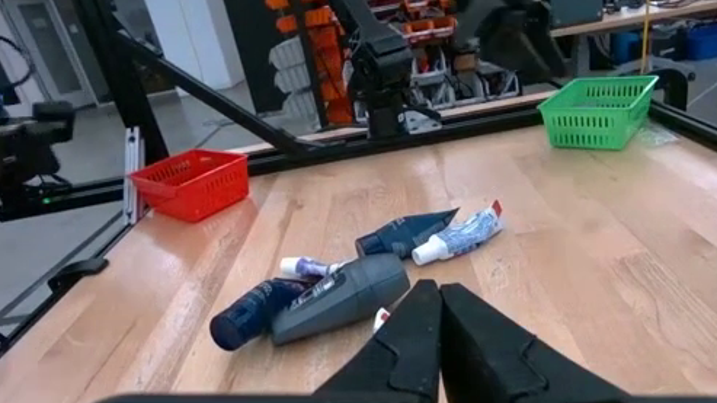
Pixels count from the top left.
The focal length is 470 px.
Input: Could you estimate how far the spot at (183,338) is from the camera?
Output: ~394mm
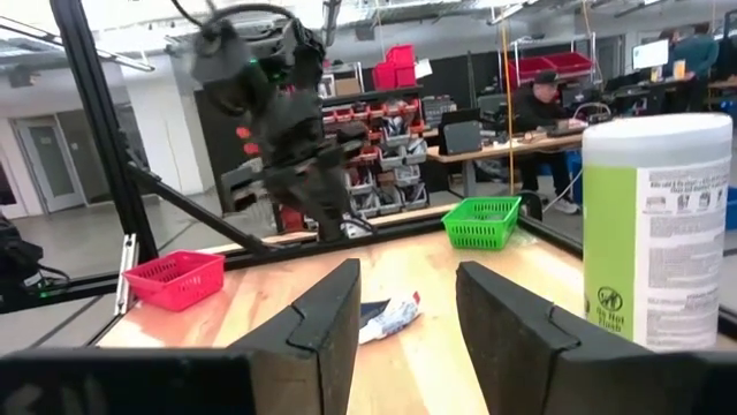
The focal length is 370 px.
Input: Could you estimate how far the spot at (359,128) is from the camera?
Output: ~460mm
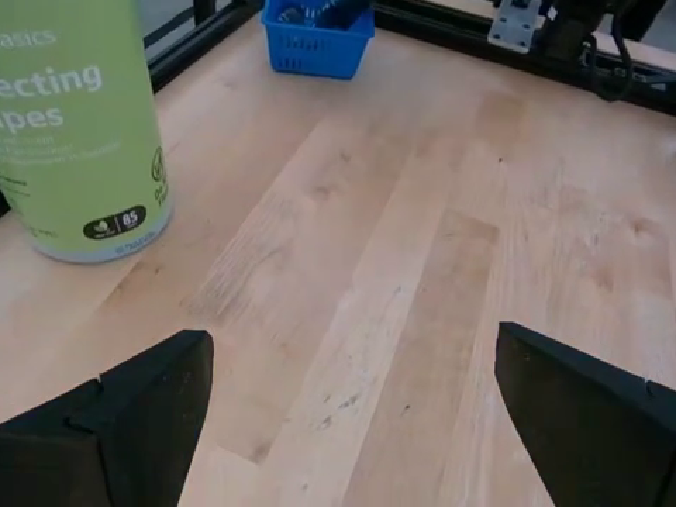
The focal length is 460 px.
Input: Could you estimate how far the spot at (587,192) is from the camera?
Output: ~440mm
